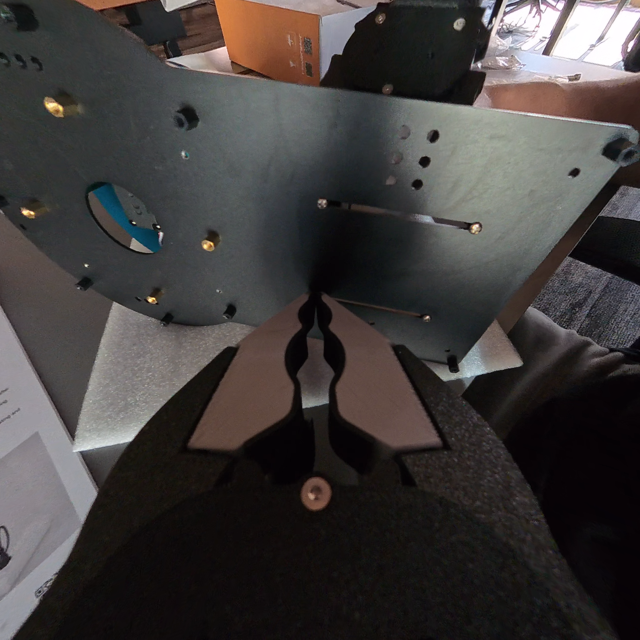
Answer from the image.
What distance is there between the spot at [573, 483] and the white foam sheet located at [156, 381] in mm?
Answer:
about 312 mm
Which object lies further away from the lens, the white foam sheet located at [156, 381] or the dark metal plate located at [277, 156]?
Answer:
the white foam sheet
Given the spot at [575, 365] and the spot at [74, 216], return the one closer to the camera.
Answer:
the spot at [74, 216]
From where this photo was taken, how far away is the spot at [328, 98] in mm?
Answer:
about 92 mm
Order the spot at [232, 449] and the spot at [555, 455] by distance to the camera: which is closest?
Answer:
the spot at [232, 449]
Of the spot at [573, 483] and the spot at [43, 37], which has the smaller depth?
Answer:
the spot at [43, 37]
